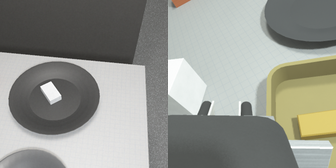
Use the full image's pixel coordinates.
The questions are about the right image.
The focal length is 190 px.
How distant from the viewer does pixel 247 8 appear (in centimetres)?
42.9

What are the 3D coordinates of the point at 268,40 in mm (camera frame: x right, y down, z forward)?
(29, -80, 352)

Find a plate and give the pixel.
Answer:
[323,10]

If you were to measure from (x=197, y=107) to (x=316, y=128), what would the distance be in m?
0.18

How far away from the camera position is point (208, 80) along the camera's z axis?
13.29 inches

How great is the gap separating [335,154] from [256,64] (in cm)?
18.0

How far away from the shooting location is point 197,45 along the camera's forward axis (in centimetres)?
40.7

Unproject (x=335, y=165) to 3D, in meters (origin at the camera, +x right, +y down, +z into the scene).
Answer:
(0.090, 0.088, 0.206)

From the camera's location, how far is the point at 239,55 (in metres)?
0.35

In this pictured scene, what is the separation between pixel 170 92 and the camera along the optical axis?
24.3 cm

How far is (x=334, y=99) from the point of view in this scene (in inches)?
9.81

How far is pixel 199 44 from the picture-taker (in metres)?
0.41

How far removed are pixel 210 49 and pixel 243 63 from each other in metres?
0.09

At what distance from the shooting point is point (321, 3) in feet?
1.18

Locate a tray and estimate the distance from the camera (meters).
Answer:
(331, 93), 0.255 meters

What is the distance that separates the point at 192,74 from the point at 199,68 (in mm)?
74
